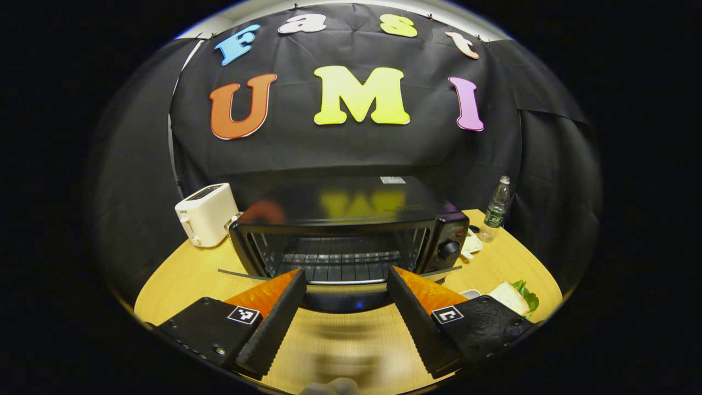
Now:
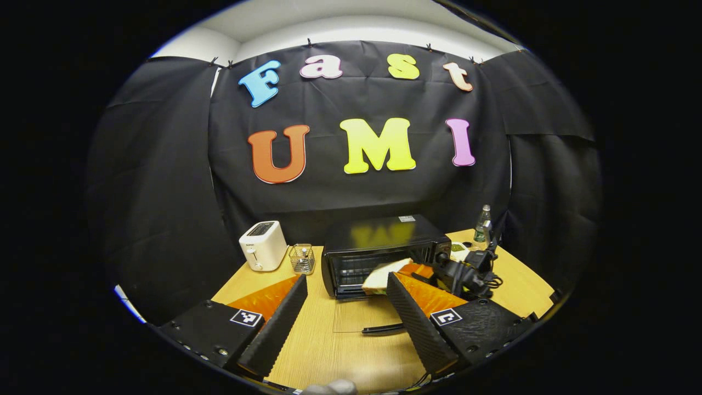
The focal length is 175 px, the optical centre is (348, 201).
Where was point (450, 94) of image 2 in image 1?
[454, 56]
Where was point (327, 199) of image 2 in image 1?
[289, 158]
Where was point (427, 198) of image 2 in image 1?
[422, 163]
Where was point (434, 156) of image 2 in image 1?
[433, 112]
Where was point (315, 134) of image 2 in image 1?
[283, 82]
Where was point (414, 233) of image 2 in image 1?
[404, 202]
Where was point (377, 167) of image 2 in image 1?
[358, 117]
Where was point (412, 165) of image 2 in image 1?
[405, 120]
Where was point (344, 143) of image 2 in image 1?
[317, 90]
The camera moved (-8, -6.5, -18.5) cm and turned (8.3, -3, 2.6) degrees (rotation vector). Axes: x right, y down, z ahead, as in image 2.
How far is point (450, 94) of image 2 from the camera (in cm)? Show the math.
Same point in image 1: (454, 56)
Lens distortion: too large to triangulate
Estimated depth ≈ 64.7 cm
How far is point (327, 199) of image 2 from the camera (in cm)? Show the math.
Same point in image 1: (289, 158)
Lens distortion: too large to triangulate
Estimated depth ≈ 74.7 cm
